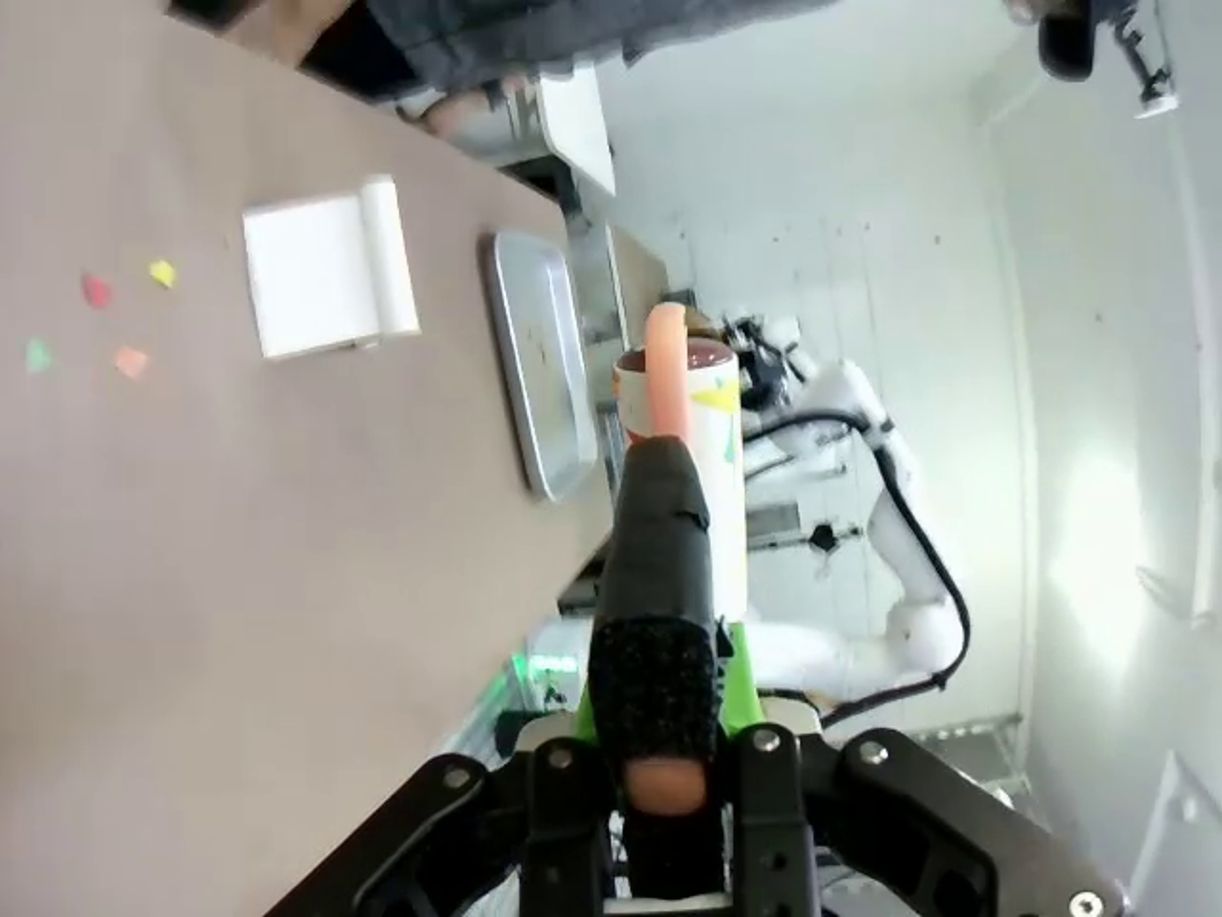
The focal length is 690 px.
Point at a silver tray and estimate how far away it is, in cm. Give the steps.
Pixel: (531, 291)
Endpoints: (520, 233), (567, 493)
Size in pixels = sqrt((567 - 520)**2 + (493 - 233)**2) = 264 px
True size ~ 38.1 cm
Depth = focal length * true size / size in pixels = 690 * 38.1 / 264 = 99.6 cm
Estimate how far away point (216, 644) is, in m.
0.36
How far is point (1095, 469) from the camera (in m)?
2.71
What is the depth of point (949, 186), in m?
3.31
